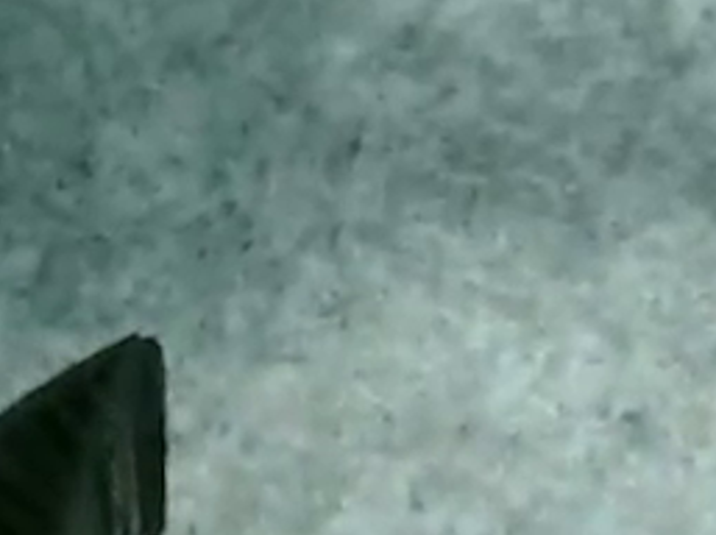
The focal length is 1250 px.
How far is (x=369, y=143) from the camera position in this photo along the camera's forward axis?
12.5 centimetres

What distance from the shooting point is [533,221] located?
0.13 meters

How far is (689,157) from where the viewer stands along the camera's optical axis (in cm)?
12.8

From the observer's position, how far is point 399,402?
13.3 centimetres

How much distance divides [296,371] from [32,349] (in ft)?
0.09

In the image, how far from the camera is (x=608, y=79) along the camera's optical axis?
12.5cm

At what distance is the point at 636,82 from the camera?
125mm

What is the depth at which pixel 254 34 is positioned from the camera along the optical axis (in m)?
0.12

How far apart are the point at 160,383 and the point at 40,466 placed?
24 mm

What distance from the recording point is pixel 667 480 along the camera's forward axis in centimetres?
13.8

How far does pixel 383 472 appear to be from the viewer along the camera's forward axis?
0.14m

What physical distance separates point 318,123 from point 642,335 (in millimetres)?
40

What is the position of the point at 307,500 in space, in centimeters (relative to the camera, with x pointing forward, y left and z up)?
(13.5, 0.5, -2.4)

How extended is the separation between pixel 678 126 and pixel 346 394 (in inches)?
1.70

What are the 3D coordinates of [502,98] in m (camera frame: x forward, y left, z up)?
(0.125, -0.014, 0.017)

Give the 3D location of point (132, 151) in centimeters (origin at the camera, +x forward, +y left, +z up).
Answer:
(12.3, 2.2, 1.1)
